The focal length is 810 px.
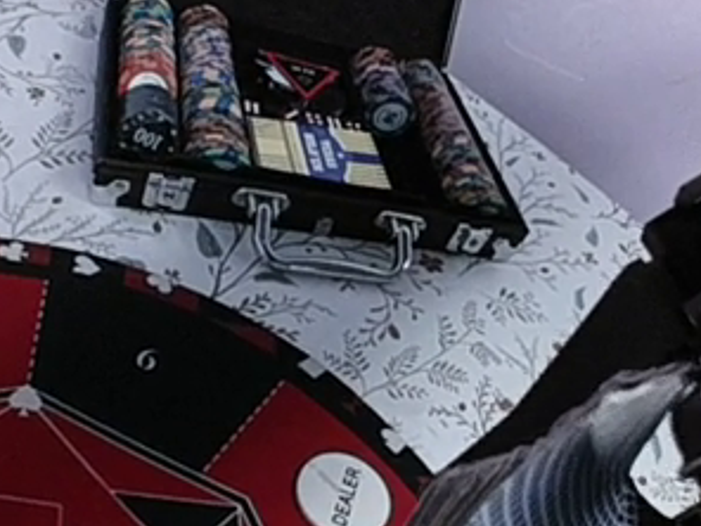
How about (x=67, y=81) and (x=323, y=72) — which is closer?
(x=67, y=81)

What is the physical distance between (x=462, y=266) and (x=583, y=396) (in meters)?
0.390

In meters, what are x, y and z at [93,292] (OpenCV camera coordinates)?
(-0.134, 0.014, 0.407)

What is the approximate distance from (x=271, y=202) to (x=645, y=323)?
342 mm

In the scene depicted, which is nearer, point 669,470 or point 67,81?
point 669,470

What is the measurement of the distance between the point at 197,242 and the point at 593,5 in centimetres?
46.8

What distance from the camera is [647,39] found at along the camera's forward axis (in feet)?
2.292

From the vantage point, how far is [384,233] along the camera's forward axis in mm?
521

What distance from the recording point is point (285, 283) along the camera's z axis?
47.1 cm

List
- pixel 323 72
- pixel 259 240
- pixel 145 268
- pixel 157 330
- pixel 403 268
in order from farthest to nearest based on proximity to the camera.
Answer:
pixel 323 72
pixel 403 268
pixel 259 240
pixel 145 268
pixel 157 330

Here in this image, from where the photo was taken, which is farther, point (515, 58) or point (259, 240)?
point (515, 58)

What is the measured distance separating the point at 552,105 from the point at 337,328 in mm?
431

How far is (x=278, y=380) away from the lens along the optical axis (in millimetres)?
413

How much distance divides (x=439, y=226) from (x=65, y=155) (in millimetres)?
245

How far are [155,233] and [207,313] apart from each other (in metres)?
0.066

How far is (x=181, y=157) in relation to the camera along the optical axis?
0.465 metres

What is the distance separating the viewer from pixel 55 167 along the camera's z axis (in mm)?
466

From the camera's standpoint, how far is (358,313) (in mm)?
476

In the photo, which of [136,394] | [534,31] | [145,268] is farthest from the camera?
[534,31]

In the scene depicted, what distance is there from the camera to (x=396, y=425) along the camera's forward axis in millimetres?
426

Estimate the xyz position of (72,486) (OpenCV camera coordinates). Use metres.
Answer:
(-0.121, 0.094, 0.325)

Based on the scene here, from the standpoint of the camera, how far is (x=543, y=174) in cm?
70.3

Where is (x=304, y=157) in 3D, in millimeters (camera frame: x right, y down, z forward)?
(-30, -69, 523)
